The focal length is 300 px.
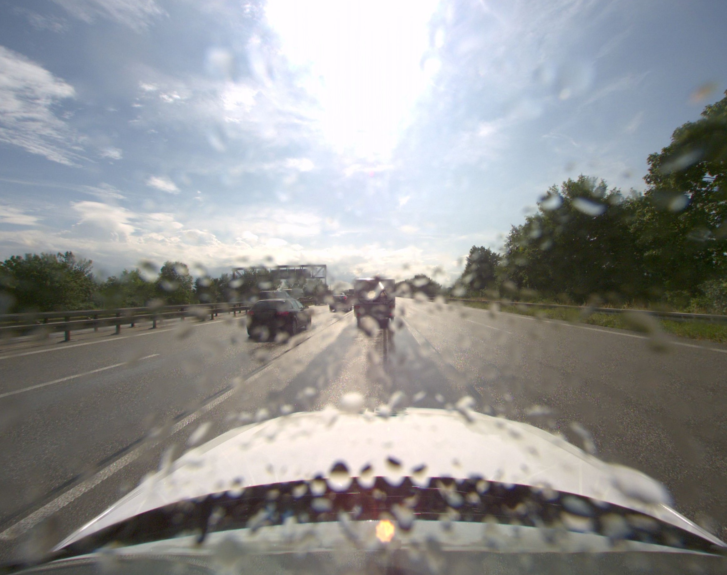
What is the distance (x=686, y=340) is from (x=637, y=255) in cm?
1189

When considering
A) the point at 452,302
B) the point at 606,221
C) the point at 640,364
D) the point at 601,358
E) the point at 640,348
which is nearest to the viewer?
the point at 640,364

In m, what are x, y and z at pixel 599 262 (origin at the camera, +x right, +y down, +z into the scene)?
(15.40, -1.58, 19.00)

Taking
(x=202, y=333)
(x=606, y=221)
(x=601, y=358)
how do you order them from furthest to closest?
(x=606, y=221), (x=202, y=333), (x=601, y=358)

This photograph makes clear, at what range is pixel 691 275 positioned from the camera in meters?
14.0

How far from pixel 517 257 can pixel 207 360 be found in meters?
29.6

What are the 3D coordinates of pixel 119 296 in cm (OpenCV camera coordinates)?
(-3586, 134, 4666)

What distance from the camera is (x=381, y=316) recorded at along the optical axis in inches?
631

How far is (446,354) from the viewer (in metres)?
7.47

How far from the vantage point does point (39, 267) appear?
3332 cm

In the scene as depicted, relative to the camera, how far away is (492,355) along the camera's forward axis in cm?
718

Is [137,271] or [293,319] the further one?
[137,271]

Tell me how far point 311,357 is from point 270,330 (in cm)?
396

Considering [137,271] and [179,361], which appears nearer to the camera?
[179,361]

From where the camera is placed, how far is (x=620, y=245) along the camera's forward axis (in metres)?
18.8

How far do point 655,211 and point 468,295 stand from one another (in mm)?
31727

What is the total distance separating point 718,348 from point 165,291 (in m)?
63.9

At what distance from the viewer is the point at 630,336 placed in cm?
974

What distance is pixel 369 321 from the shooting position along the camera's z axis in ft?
51.0

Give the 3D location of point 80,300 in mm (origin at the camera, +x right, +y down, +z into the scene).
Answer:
(-35690, 1640, 40215)

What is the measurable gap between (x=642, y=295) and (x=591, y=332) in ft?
23.8

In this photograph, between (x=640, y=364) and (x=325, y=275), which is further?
(x=325, y=275)

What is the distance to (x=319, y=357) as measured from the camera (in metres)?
7.62
